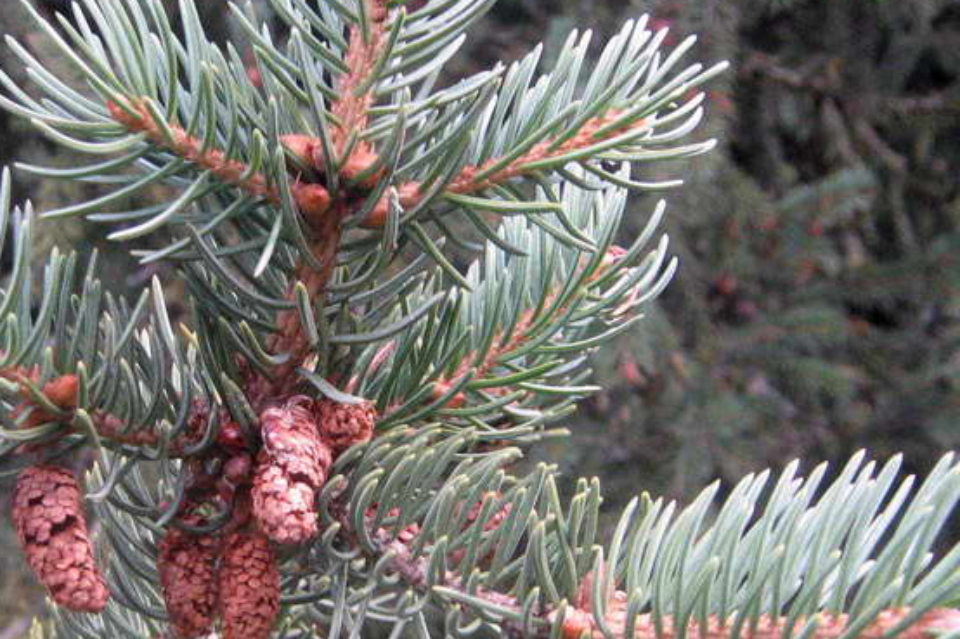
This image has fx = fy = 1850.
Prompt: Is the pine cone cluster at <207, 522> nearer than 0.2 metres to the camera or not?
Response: no

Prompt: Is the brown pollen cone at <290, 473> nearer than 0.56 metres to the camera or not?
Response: yes

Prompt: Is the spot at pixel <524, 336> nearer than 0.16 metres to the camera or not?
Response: no

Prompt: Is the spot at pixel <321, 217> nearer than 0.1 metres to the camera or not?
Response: no

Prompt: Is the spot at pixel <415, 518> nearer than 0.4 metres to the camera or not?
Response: yes

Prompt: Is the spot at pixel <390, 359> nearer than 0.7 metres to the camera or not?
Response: yes

